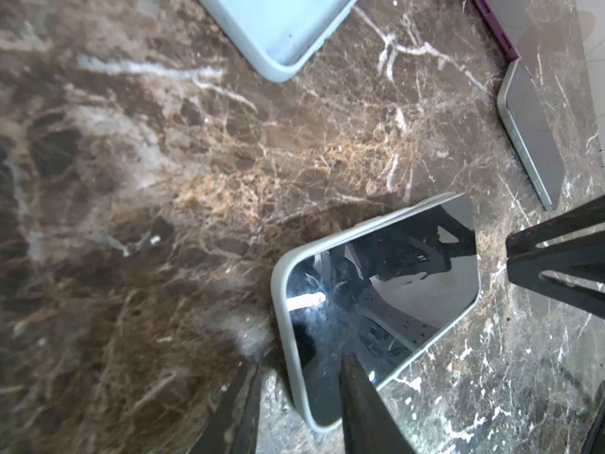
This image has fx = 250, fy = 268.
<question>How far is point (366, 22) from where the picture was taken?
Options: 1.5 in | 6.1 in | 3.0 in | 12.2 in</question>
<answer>6.1 in</answer>
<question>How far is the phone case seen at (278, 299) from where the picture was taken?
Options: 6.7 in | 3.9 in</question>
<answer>3.9 in</answer>
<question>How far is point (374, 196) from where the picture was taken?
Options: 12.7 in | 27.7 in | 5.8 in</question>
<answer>5.8 in</answer>
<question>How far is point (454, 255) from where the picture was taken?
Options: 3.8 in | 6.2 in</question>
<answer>6.2 in</answer>
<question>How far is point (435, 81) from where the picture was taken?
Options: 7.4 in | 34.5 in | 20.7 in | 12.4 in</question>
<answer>7.4 in</answer>
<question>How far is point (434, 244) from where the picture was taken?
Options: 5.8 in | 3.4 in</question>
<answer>5.8 in</answer>
